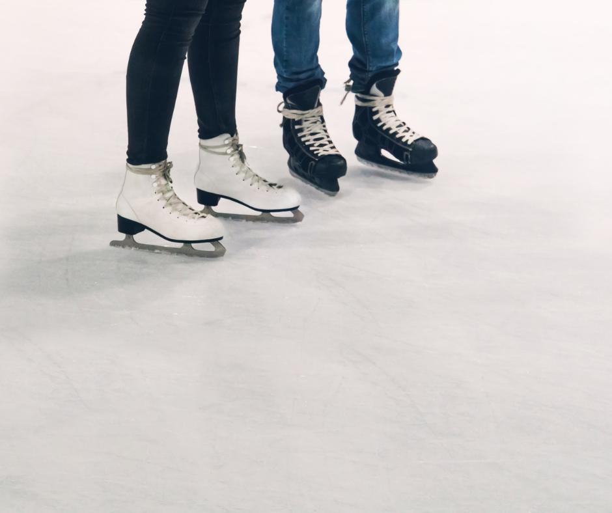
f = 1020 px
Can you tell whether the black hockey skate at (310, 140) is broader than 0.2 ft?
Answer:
yes
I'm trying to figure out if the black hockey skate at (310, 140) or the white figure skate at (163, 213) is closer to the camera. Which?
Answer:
Measured from the camera, the closer of the black hockey skate at (310, 140) and the white figure skate at (163, 213) is the white figure skate.
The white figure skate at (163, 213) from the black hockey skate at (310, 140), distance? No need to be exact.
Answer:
The straight-line distance between the white figure skate at (163, 213) and the black hockey skate at (310, 140) is 2 ft.
